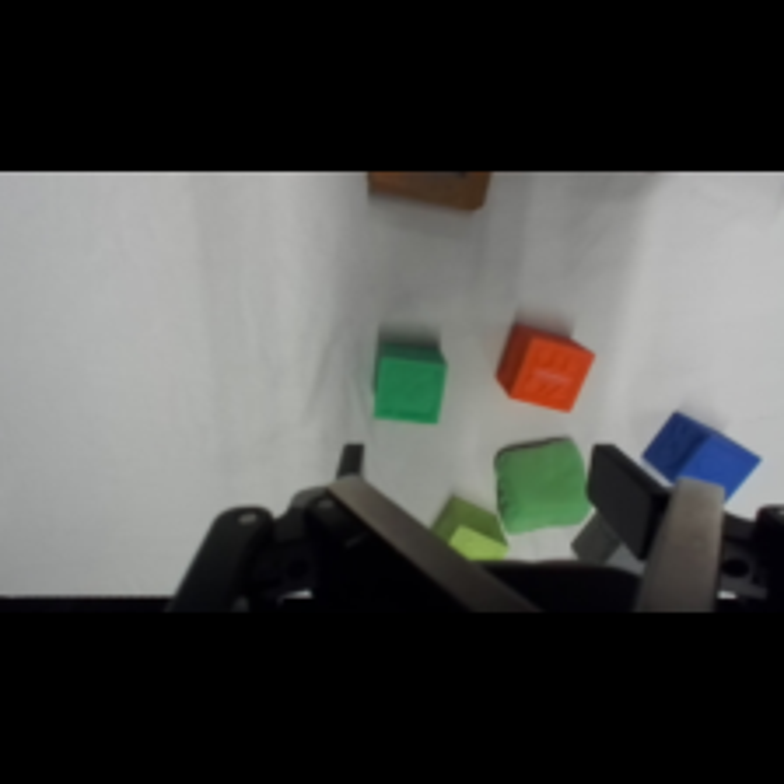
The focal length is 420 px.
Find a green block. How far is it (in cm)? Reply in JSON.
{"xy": [411, 379], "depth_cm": 35.0}
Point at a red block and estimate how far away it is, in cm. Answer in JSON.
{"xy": [540, 369], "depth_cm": 34.4}
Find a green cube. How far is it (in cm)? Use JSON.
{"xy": [477, 533], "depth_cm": 39.9}
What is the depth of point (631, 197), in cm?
35.0
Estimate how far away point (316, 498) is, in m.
0.108
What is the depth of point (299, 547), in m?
0.104
